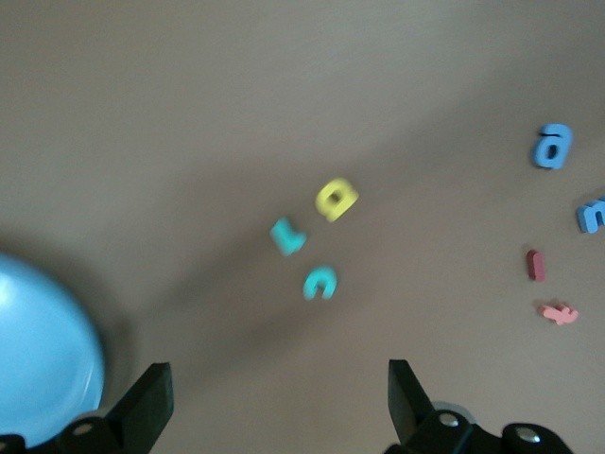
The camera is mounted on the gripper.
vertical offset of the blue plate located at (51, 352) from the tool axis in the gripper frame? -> Down 1.8 in.
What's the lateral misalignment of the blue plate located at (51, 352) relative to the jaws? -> Left 7.6 in.
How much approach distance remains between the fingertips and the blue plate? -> 4.8 in.
